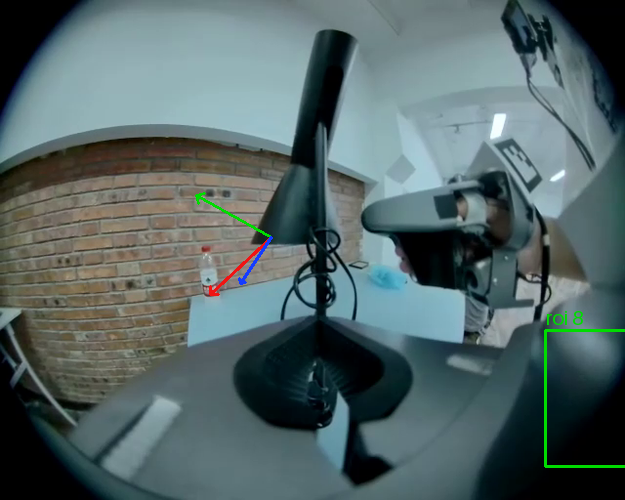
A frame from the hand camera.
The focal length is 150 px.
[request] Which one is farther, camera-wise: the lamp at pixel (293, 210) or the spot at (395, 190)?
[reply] The spot at (395, 190).
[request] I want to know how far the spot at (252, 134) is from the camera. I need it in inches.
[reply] 18.8 inches.
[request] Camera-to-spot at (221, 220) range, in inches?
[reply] 22.7 inches.
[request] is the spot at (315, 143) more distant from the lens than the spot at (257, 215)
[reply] No.
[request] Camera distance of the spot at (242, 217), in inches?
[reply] 25.0 inches.
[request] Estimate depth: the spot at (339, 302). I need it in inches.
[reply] 22.5 inches.
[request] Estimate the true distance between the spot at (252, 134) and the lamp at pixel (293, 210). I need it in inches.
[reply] 22.6 inches.
